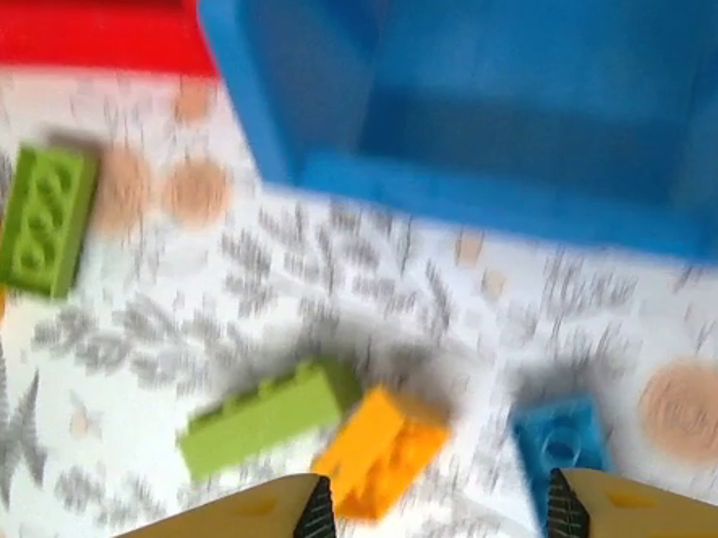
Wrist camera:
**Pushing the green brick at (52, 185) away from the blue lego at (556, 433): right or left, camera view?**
left

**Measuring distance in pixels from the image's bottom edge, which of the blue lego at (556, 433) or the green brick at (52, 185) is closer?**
the blue lego

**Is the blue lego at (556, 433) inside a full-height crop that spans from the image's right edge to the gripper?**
yes

